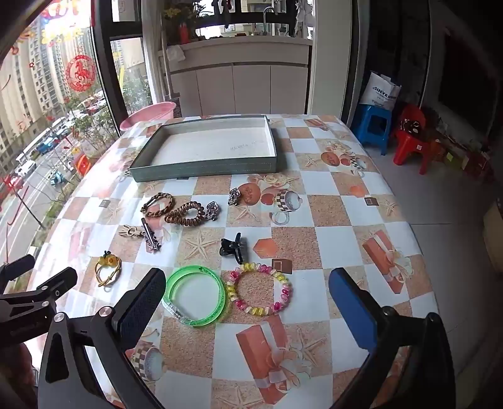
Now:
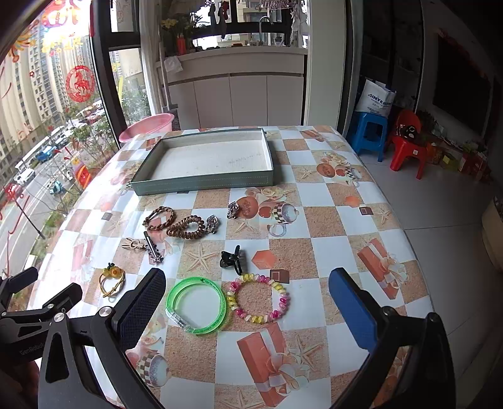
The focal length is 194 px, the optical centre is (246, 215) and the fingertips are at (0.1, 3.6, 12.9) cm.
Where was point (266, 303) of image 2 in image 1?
[267, 294]
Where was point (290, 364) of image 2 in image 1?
[291, 360]
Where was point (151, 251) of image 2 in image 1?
[149, 238]
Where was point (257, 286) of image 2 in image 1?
[258, 276]
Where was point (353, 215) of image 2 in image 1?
[358, 206]
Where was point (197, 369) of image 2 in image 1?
[193, 363]
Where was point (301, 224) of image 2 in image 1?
[305, 212]
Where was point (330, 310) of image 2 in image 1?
[333, 303]
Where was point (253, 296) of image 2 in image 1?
[254, 287]
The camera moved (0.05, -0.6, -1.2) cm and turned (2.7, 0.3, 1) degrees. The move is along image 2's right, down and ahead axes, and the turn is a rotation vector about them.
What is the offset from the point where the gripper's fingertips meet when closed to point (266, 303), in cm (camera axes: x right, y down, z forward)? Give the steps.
Match in image 1: (267, 294)
Lens distortion: small
With the camera's turn undone = (267, 294) rotated by (-2.7, -0.3, -1) degrees = (268, 304)
Shift in x = 268 - 266 = 2 px, too small to triangulate
Estimated depth ~ 21.6 cm
Right of the camera ~ 2.4 cm
Down from the camera ~ 10.7 cm
Offset = (right, down, depth) - fingertips = (2.4, 10.7, 21.6) - (0.1, 3.6, 12.9) = (2.3, 7.1, 8.7) cm
Between the fingers? no
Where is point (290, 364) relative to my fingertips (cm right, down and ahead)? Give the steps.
Match in image 1: (291, 360)
Lens distortion: too large to triangulate
Estimated depth ~ 16.1 cm
Right of the camera ~ 4.8 cm
Down from the camera ~ 16.3 cm
Offset = (right, down, depth) - fingertips = (4.8, 16.3, 16.1) - (0.1, 3.6, 12.9) = (4.7, 12.7, 3.2) cm
Between the fingers? no
